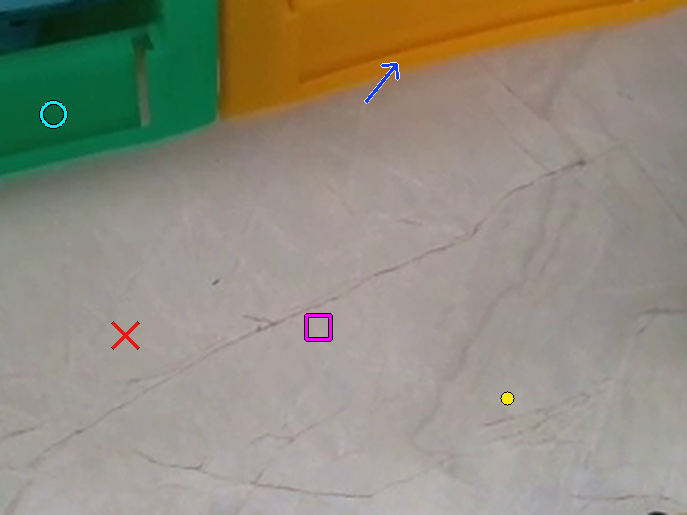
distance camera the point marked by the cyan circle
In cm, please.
15.9 cm
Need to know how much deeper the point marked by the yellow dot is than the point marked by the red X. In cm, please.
3.5 cm
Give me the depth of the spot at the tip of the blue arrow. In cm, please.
18.9 cm
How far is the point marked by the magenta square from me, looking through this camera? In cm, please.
21.7 cm
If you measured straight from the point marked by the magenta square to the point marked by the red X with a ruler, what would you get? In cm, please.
4.9 cm
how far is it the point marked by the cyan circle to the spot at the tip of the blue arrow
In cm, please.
7.5 cm
